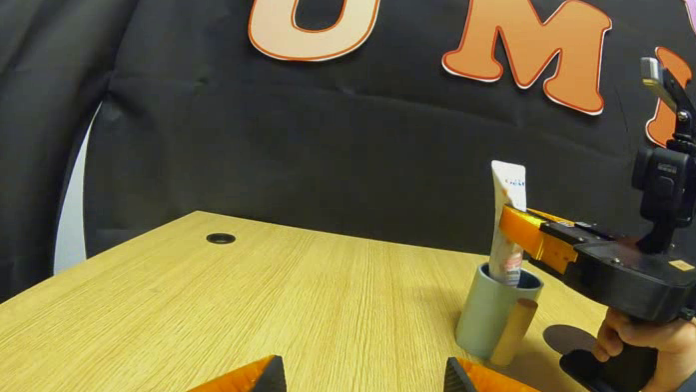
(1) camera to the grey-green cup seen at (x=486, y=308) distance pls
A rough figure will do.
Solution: Looks like 29 cm.
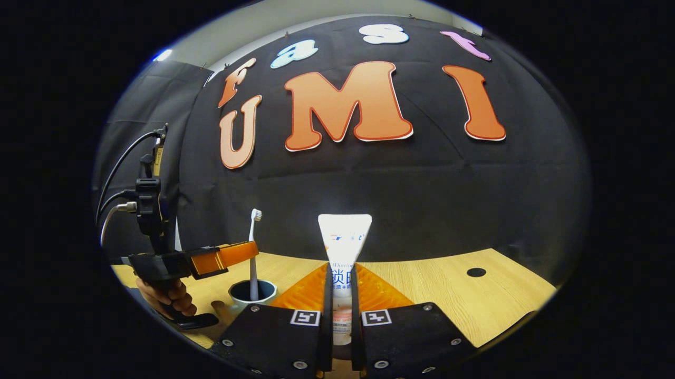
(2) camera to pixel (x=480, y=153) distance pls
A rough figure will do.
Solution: Looks like 34 cm.
